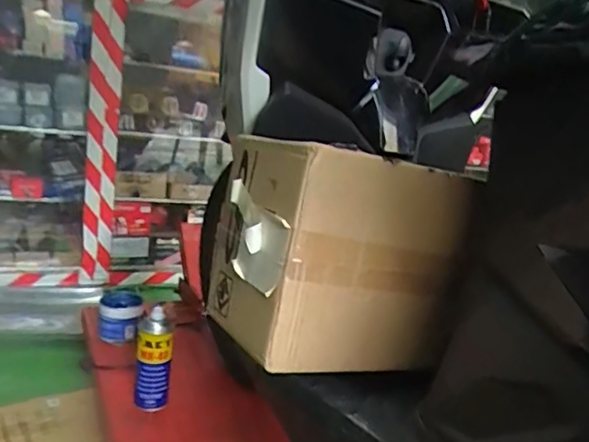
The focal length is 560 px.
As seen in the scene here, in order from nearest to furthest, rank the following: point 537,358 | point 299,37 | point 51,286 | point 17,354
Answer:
point 537,358 → point 299,37 → point 17,354 → point 51,286

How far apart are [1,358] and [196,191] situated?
893 millimetres

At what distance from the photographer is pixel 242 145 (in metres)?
0.620

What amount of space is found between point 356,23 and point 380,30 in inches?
2.49

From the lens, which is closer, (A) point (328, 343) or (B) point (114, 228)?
(A) point (328, 343)

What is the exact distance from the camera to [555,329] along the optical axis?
1.314ft

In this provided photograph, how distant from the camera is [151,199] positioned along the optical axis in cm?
203.3

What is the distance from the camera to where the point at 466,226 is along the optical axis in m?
0.574

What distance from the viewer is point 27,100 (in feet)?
5.674

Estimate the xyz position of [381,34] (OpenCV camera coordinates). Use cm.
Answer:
(11.8, -25.3, 76.7)

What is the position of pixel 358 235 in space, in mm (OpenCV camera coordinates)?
(61, 14, 538)

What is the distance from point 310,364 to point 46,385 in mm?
1077

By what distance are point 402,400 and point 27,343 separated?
1.274 meters

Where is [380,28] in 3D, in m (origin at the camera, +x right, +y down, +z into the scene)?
(0.117, -0.263, 0.770)

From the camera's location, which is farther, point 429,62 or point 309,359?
point 429,62

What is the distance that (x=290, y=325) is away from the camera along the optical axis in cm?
51.8

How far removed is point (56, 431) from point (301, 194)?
995mm

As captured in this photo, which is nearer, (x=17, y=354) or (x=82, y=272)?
(x=17, y=354)

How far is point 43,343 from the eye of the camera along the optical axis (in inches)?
61.52

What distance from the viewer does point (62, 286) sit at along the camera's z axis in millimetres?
1939

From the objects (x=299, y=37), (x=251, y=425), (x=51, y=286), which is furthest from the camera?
(x=51, y=286)

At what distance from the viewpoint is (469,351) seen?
460 millimetres

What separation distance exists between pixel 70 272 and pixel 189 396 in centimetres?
101.6
